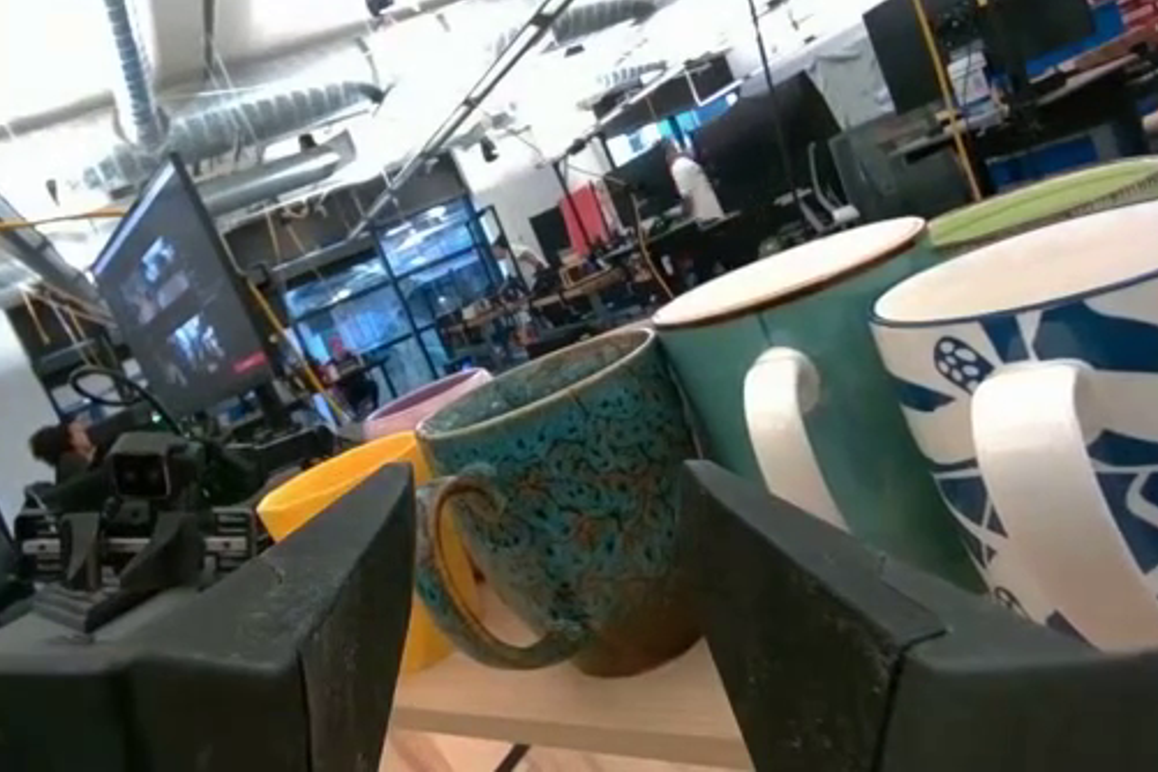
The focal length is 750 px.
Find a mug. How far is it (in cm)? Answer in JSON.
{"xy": [560, 447], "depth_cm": 25.0}
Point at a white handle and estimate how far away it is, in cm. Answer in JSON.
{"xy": [1036, 428], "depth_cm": 14.8}
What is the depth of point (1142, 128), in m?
2.202
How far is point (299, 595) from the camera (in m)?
0.066
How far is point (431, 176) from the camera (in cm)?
540.2
